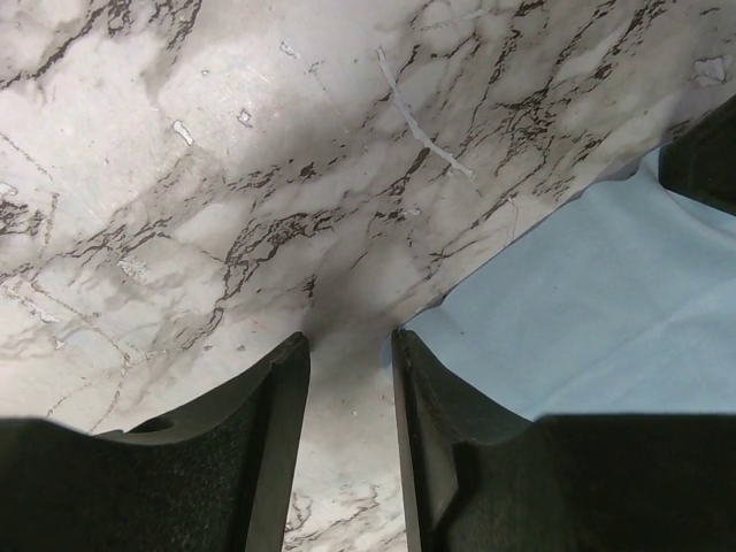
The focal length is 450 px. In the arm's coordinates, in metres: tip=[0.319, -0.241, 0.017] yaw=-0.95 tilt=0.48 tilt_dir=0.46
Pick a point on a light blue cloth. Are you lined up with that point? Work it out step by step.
Light blue cloth: pixel (604, 313)
Spot straight below the gripper: (349, 333)
Error right in the picture ~ 0.089 m
Error up in the picture ~ 0.003 m
Picture right, in the arm's axes = (cos(yaw), sin(yaw)) = (cos(-0.95), sin(-0.95)) = (0.582, -0.813)
Picture up, in the arm's axes = (-sin(yaw), cos(yaw)) = (0.813, 0.582)
Move = error right * picture right + error up * picture up = 0.089 * (0.582, -0.813) + 0.003 * (0.813, 0.582) = (0.054, -0.071) m
Target = tip + move = (0.319, -0.241) + (0.054, -0.071) = (0.373, -0.312) m
Distance to move = sqrt(0.054**2 + (-0.071)**2) = 0.089 m
Lined up (within 0.02 m)? 0.089 >= 0.02, so no
